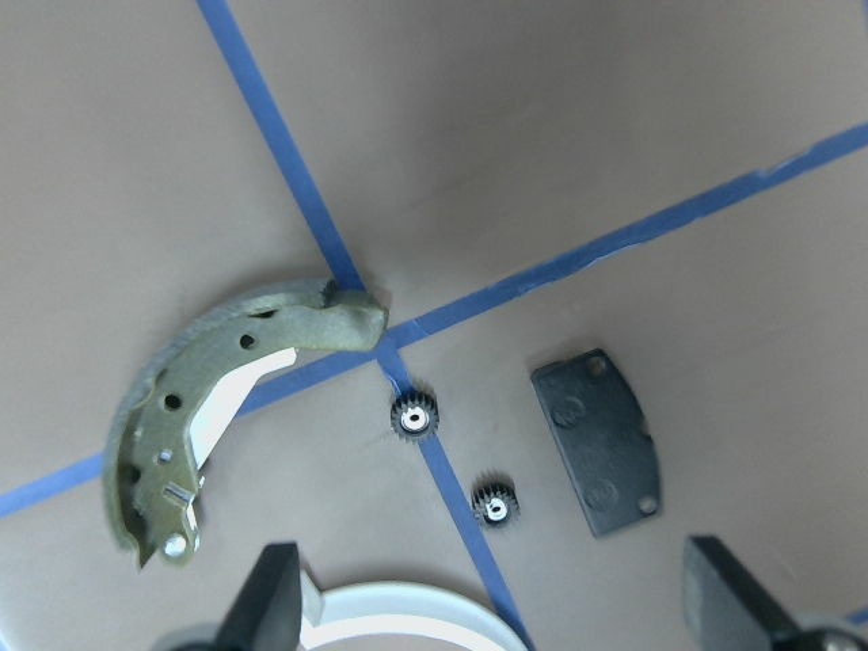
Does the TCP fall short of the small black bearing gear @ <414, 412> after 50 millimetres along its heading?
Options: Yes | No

Yes

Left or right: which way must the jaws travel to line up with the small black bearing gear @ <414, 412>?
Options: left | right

left

